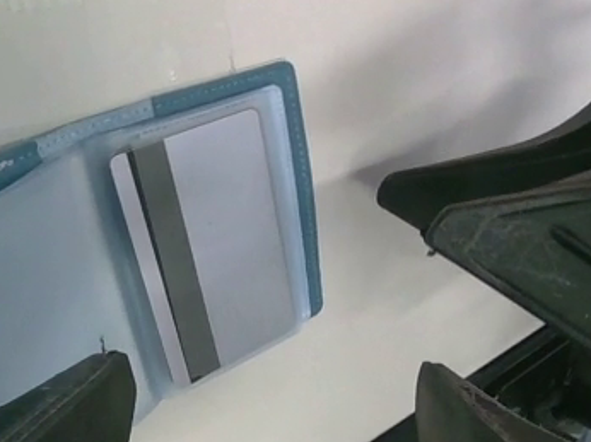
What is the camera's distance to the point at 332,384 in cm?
30.0

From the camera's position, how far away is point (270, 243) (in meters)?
0.25

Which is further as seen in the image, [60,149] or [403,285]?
[403,285]

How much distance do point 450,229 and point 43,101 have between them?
0.394 feet

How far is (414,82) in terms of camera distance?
0.946 ft

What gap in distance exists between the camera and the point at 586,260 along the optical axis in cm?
19.7

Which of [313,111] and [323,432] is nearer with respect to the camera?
[313,111]

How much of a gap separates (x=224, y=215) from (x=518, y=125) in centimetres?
18.9

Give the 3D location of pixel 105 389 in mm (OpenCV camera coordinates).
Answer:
(-36, 32, 124)

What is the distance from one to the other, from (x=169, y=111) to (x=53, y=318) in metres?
0.07

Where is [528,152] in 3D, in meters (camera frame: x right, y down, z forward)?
(0.090, -0.026, 0.261)

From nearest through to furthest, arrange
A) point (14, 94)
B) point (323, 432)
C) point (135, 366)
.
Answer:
point (14, 94)
point (135, 366)
point (323, 432)

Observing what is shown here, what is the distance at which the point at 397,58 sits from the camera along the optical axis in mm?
279

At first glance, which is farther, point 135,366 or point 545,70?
point 545,70

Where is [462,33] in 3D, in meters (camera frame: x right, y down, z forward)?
(0.073, -0.081, 0.302)

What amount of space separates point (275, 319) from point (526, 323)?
217mm

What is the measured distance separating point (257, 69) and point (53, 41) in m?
0.07

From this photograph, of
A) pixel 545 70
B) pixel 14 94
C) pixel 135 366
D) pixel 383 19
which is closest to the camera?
pixel 14 94

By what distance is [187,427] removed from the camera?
0.819 ft

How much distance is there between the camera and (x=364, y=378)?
12.37 inches

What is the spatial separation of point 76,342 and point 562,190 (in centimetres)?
15.1

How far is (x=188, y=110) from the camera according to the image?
0.22 metres

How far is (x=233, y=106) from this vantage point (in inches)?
8.80
